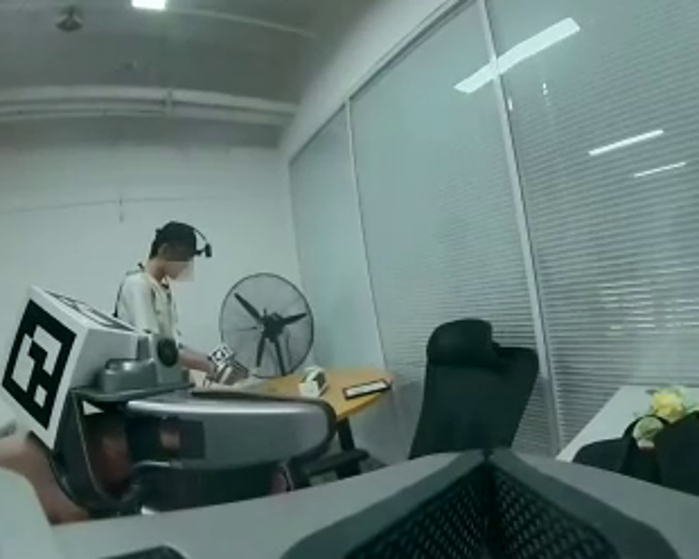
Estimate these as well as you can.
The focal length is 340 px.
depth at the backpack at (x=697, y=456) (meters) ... 0.25
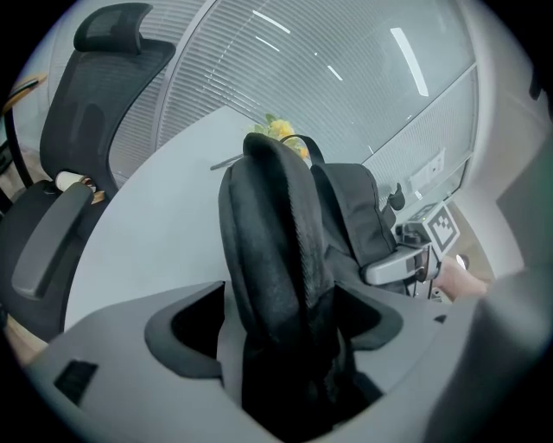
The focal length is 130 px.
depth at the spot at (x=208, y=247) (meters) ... 0.12
